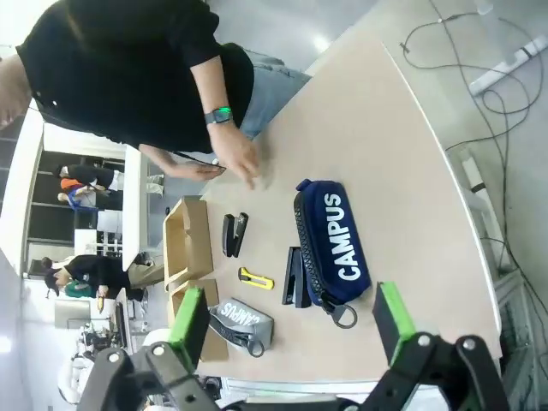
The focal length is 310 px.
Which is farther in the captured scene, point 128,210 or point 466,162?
point 128,210

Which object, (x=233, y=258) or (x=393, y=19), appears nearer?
(x=233, y=258)

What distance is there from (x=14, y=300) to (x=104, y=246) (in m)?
1.95

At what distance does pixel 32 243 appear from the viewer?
420.8 cm

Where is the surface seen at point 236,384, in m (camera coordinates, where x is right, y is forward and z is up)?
(-0.136, 1.001, -0.634)

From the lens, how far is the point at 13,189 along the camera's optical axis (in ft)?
12.26

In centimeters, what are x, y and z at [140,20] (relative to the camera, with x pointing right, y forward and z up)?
(-28.0, 52.0, 40.0)

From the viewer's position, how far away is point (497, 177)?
90.4 cm

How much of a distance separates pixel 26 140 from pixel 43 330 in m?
3.19

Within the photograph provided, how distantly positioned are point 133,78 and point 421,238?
0.66 meters

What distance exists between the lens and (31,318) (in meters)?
3.80

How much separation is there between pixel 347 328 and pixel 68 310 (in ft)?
17.45

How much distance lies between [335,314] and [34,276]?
5.67 meters

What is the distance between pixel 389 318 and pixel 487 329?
1.058ft

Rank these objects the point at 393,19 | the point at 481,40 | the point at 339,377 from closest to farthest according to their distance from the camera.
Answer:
the point at 339,377 < the point at 481,40 < the point at 393,19

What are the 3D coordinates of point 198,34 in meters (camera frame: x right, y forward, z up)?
(-0.164, 0.583, 0.382)

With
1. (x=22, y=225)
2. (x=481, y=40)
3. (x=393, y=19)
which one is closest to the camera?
(x=481, y=40)

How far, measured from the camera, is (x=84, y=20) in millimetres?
469

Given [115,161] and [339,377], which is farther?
[115,161]

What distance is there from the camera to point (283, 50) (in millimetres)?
2047

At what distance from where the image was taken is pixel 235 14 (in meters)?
2.82

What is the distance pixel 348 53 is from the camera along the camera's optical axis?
1.788ft

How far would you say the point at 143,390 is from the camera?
0.288 feet
